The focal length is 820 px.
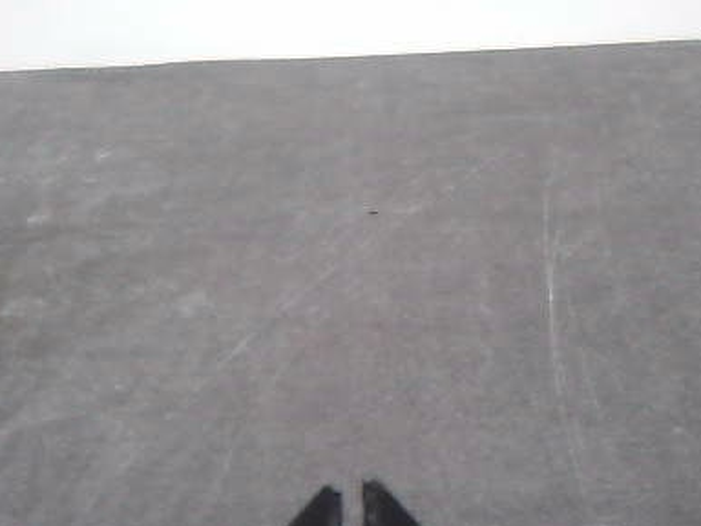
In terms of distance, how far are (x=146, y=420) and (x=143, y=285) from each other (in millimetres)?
100

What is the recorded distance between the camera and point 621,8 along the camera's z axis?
68.3 cm

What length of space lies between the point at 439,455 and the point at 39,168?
0.347 m

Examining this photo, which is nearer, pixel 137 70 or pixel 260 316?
pixel 260 316

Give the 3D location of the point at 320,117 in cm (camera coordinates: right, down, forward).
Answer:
(-2.1, -10.1, 58.2)

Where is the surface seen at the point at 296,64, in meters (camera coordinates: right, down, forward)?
(-0.044, -0.162, 0.690)

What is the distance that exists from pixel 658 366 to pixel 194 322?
19.7cm

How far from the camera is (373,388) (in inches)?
12.72

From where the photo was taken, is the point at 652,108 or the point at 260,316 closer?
the point at 260,316

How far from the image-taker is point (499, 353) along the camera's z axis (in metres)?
0.341

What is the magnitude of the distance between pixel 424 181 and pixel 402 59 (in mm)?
237

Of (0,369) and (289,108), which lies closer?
(0,369)

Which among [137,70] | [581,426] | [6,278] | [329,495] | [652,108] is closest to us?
[329,495]

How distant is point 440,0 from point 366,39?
0.067 metres

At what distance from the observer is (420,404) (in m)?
0.314

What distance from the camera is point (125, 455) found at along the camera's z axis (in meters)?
0.295

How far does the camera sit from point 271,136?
558mm

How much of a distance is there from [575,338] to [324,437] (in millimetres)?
120

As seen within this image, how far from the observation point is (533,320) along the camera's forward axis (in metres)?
0.360

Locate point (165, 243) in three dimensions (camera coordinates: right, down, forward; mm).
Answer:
(-97, -10, 432)

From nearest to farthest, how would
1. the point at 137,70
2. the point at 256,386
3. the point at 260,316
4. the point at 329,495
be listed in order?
the point at 329,495
the point at 256,386
the point at 260,316
the point at 137,70

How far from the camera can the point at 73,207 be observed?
47.2cm

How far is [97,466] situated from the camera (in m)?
0.291
